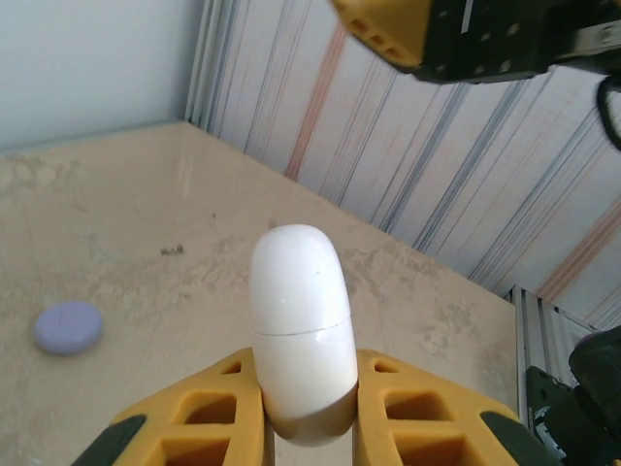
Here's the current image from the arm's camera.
How far is the purple case at column 68, row 327 from me, looking through this camera?
approx. 30.9 cm
How much is the distance from the white case at column 296, row 321 to the purple case at column 68, row 327?
approx. 31.7 cm
From where the camera is, is the white case at column 296, row 321 the more distant one compared to the surface at column 44, row 433? Yes or no?
no
Say the depth of the surface at column 615, row 195.
approx. 56.4 cm
Next: the surface at column 133, row 43 or the surface at column 358, row 356, which is closer to the camera?
the surface at column 358, row 356
